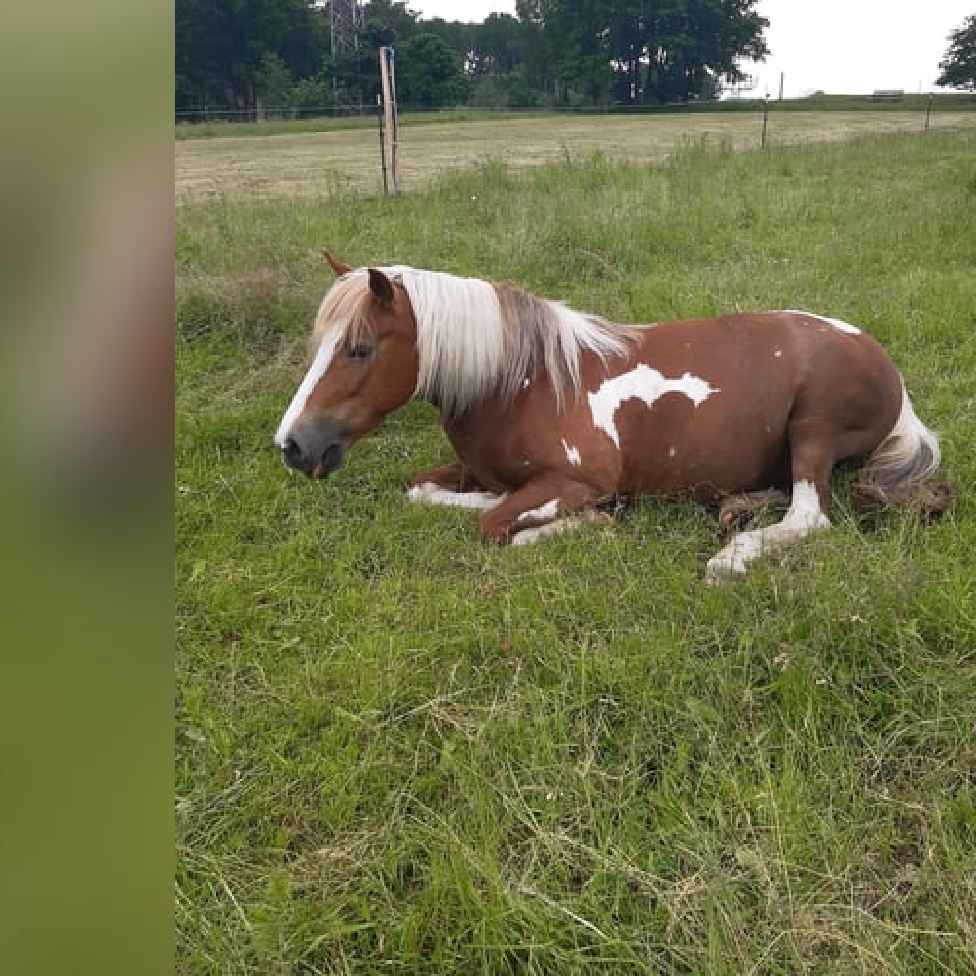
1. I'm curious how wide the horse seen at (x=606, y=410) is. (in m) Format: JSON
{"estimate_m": 0.58}
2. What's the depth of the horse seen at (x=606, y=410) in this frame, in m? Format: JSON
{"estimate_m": 3.03}
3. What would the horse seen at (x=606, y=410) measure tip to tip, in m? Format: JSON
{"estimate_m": 1.95}
